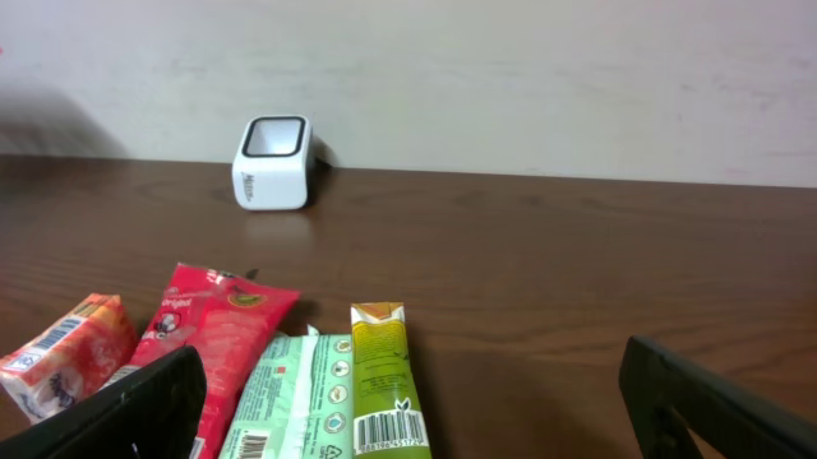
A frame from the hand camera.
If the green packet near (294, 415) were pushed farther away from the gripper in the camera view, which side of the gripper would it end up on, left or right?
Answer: left
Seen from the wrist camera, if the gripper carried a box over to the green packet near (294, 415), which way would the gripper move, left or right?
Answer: left
